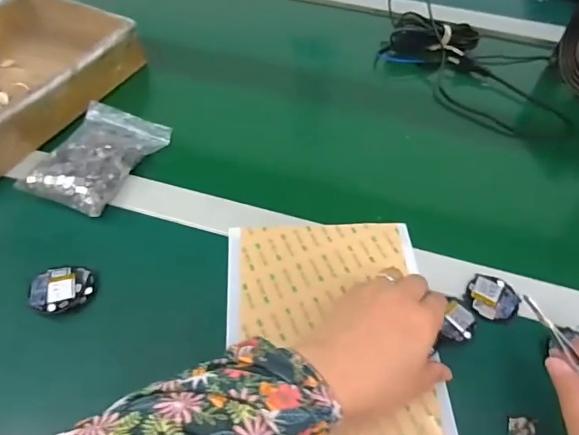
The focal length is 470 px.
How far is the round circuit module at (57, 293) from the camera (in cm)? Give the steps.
Endpoints: (28, 290), (95, 290)
Real size ~ 5.7 cm
Size in the image = 95 - 28 = 67 px
Depth = focal length * real size / size in the image = 470 * 5.7 / 67 = 40.0 cm
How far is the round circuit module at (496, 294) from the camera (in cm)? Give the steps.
Endpoints: (466, 287), (518, 309)
Real size ~ 4.9 cm
Size in the image = sqrt((518 - 466)**2 + (309 - 287)**2) = 56 px
Depth = focal length * real size / size in the image = 470 * 4.9 / 56 = 41.1 cm
